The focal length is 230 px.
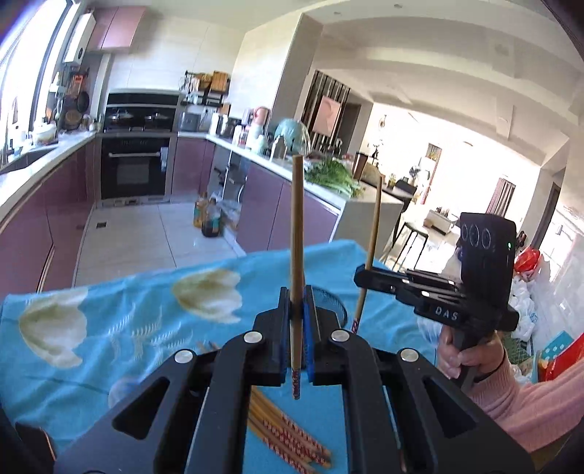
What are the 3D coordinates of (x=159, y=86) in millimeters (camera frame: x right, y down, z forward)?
(-1540, -1705, 1794)

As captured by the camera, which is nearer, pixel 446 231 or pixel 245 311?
pixel 245 311

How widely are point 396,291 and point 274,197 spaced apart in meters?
1.125

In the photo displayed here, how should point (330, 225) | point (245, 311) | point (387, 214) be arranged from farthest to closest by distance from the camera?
point (387, 214) > point (330, 225) > point (245, 311)

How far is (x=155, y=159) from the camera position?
183.6 cm

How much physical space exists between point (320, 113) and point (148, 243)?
322.1 centimetres

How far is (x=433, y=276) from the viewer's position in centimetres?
21.0

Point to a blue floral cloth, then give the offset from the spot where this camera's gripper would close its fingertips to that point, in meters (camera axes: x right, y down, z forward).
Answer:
[110, 321], offset (-0.266, 0.089, 0.094)

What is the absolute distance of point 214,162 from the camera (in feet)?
6.563

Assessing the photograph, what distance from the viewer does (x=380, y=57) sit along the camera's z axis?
1.791 m

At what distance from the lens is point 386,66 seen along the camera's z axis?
1.916 metres

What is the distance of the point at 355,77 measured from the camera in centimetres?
315.4

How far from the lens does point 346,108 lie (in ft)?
12.887

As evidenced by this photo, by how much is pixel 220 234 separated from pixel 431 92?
3657 mm

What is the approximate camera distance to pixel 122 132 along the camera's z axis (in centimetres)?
148.3

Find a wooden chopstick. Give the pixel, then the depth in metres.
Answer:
(296,219), 0.110 metres

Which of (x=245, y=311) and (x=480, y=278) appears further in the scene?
(x=245, y=311)

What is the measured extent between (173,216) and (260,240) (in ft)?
3.724

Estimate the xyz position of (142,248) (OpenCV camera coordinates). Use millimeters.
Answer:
(-1148, 99, 1422)
